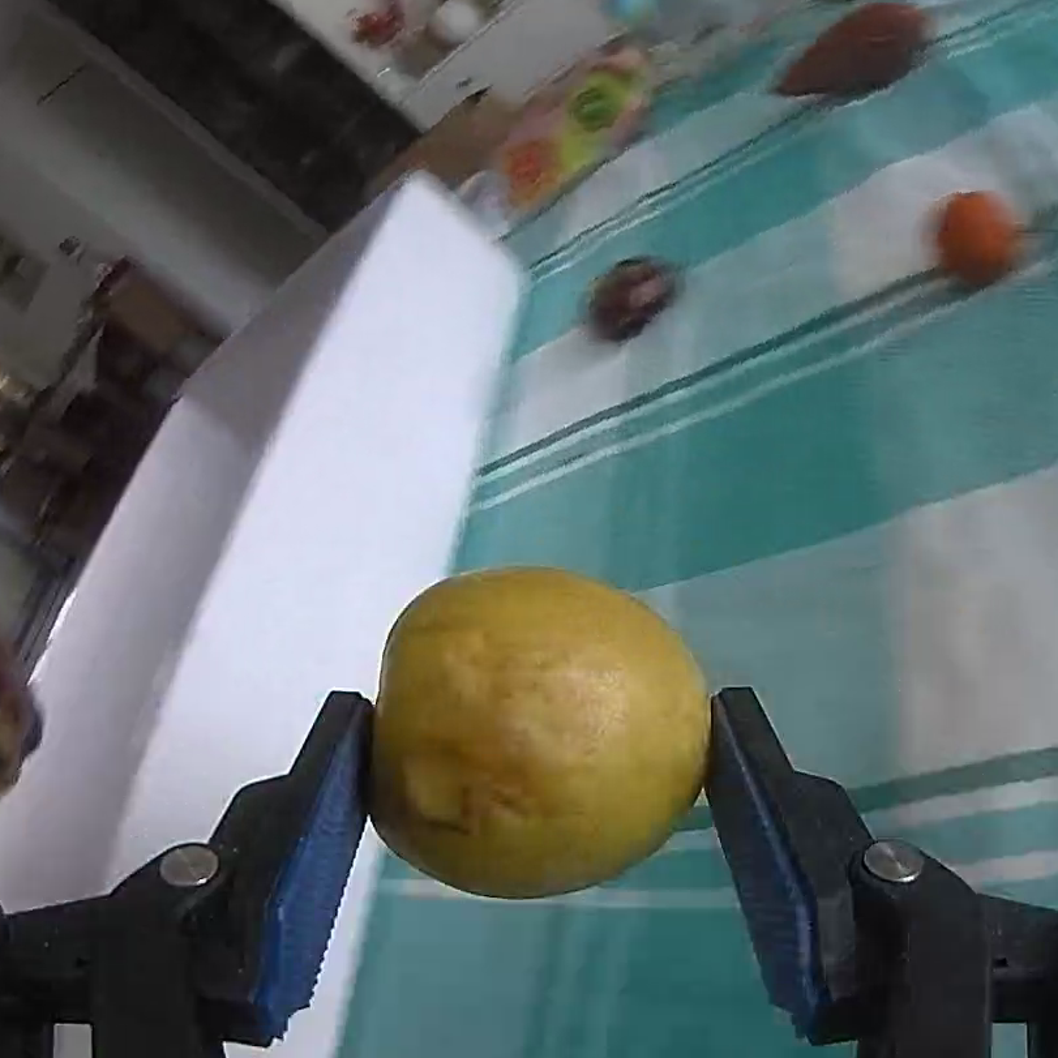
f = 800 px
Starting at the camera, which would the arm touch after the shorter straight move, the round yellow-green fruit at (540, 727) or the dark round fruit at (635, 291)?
The round yellow-green fruit
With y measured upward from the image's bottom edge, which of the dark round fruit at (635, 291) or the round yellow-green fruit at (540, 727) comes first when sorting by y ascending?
The round yellow-green fruit
